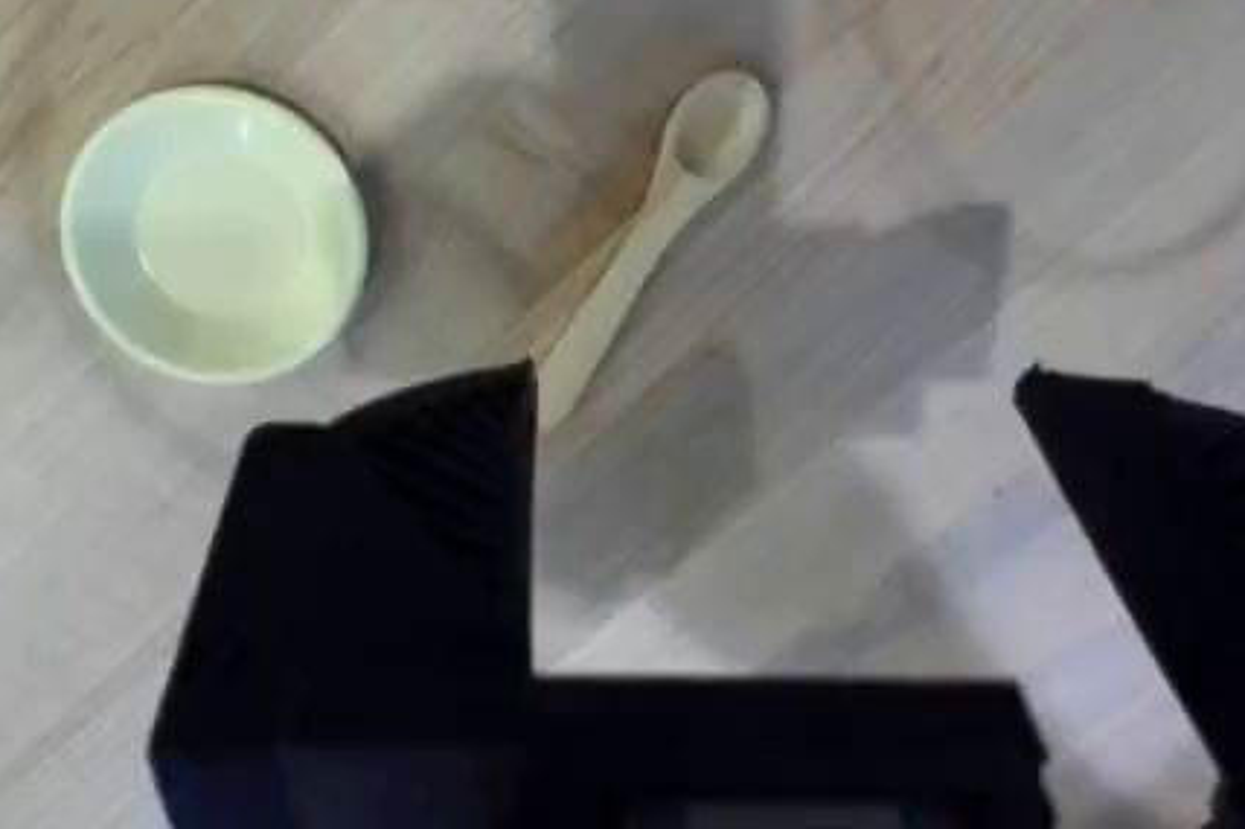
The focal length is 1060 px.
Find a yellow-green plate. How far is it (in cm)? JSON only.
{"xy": [210, 213], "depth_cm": 28.5}
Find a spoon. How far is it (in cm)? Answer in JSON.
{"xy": [714, 132], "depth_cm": 28.4}
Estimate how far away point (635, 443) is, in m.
0.312
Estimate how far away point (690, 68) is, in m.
0.283
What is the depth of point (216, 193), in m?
0.283
